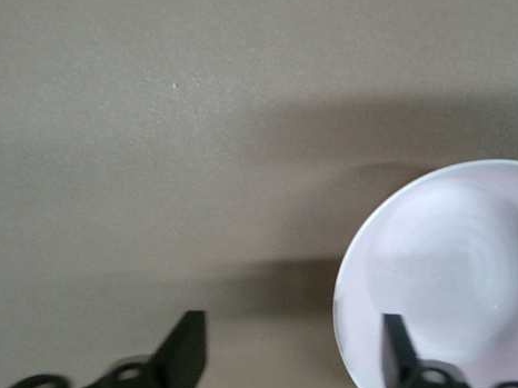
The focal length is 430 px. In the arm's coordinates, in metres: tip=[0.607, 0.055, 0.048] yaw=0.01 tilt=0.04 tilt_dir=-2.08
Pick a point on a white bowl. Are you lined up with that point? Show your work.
White bowl: at (502, 264)
Spot straight below the gripper: (301, 297)
Offset right in the picture: about 0.097 m
Offset up in the picture: about 0.018 m
Picture right, in the arm's axes = (cos(yaw), sin(yaw)) = (cos(0.01), sin(0.01)) = (1.000, 0.010)
Picture up, in the arm's axes = (-sin(yaw), cos(yaw)) = (-0.010, 1.000)
Move = offset right * picture right + offset up * picture up = 0.097 * (1.000, 0.010) + 0.018 * (-0.010, 1.000) = (0.097, 0.019) m
New position = tip + move = (0.607, 0.055) + (0.097, 0.019) = (0.704, 0.074) m
Length of the move = sqrt(0.097^2 + 0.019^2) = 0.099 m
Lined up (within 0.02 m)? 0.099 >= 0.02, so no
